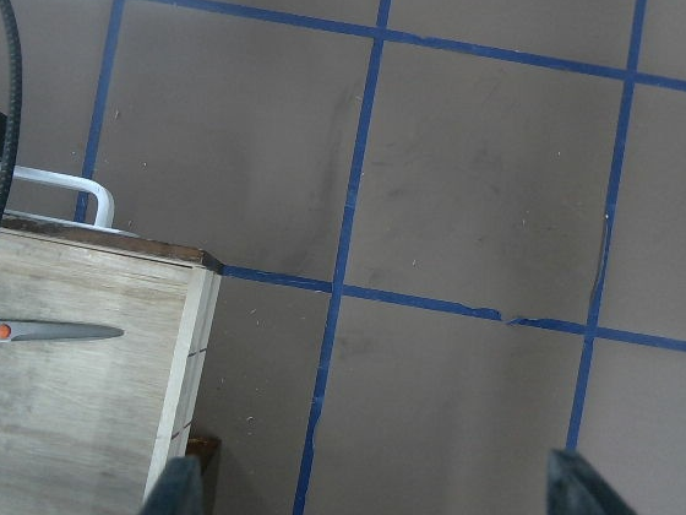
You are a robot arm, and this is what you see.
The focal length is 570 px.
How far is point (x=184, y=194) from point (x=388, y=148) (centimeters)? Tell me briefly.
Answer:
Around 19.2 centimetres.
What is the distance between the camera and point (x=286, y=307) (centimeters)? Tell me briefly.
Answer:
Approximately 52.1 centimetres.
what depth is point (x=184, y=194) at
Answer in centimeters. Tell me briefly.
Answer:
About 51.8 centimetres from the camera.
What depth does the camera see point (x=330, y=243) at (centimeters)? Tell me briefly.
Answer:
Close to 52.3 centimetres.
